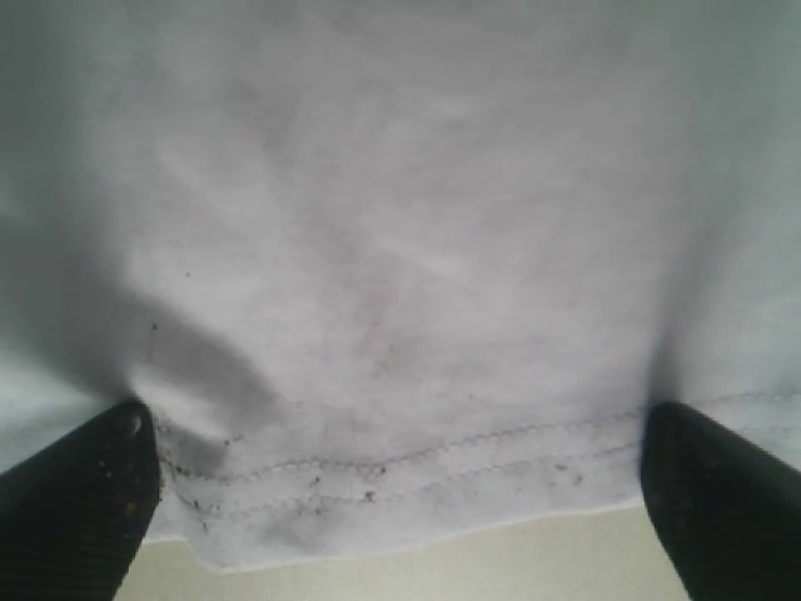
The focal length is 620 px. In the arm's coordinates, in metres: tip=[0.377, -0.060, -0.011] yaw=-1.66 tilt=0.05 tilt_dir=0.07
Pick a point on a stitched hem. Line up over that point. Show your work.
Stitched hem: at (401, 481)
Where the gripper would land: (406, 438)
Offset right in the image ≈ -0.001 m
Offset up in the image ≈ -0.009 m
Image right, in the arm's axes = (cos(yaw), sin(yaw)) = (cos(-1.66), sin(-1.66)) = (-0.089, -0.996)
Image up, in the arm's axes = (-sin(yaw), cos(yaw)) = (0.996, -0.089)
Move = offset right × image right + offset up × image up = -0.001 × (-0.089, -0.996) + (-0.009) × (0.996, -0.089) = (-0.009, 0.002) m
Target = tip + move = (0.377, -0.060) + (-0.009, 0.002) = (0.368, -0.058) m
Length of the move = √((-0.009)² + 0.002²) = 0.009 m
Already lined up (within 0.02 m)? 0.009 < 0.02, so yes
